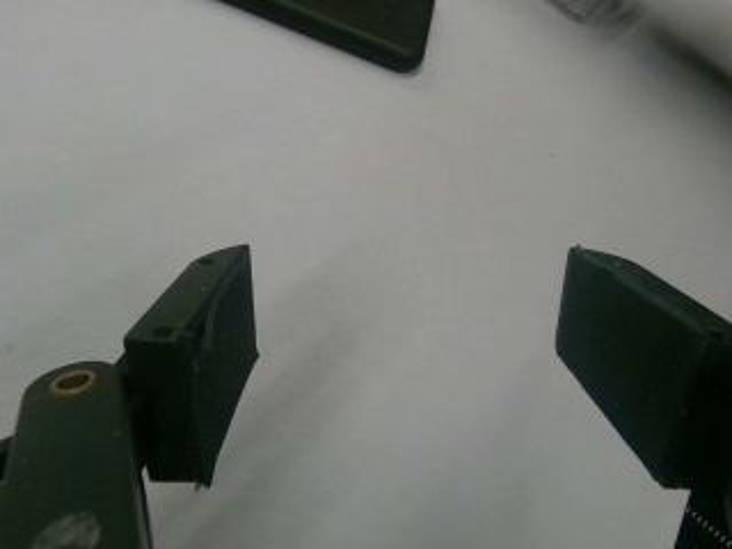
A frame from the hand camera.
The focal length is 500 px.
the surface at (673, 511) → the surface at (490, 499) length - 7.1cm
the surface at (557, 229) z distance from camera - 22.0cm
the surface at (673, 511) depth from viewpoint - 17.1cm
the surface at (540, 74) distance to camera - 27.7cm
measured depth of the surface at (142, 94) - 18.5cm
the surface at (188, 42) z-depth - 20.5cm
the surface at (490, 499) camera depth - 15.3cm
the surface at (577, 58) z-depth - 29.8cm
